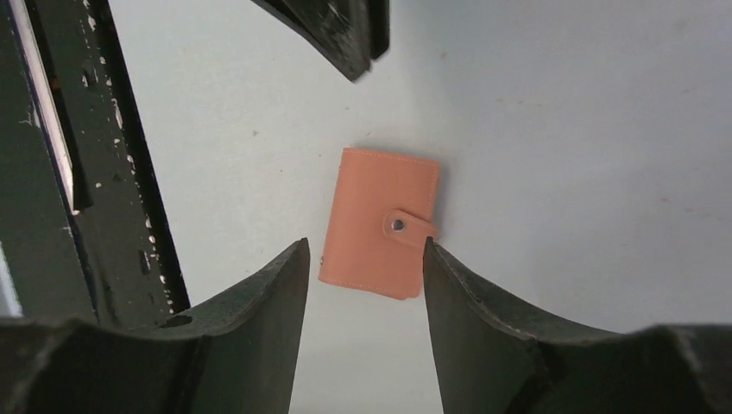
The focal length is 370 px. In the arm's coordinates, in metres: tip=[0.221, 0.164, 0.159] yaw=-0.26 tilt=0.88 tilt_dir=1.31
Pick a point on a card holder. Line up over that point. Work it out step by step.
Card holder: at (380, 226)
Spot straight below the gripper: (364, 228)
Offset right in the image ≈ 0.011 m
Offset up in the image ≈ 0.001 m
Image right, in the arm's axes = (cos(yaw), sin(yaw)) = (cos(-0.26), sin(-0.26)) = (0.966, -0.257)
Image up, in the arm's axes = (-sin(yaw), cos(yaw)) = (0.257, 0.966)
Move = offset right × image right + offset up × image up = 0.011 × (0.966, -0.257) + 0.001 × (0.257, 0.966) = (0.011, -0.002) m
Goal = tip + move = (0.221, 0.164) + (0.011, -0.002) = (0.232, 0.162) m
Distance to move = √(0.011² + (-0.002)²) = 0.011 m
Lined up before moving (within 0.02 m)? 0.011 < 0.02, so yes
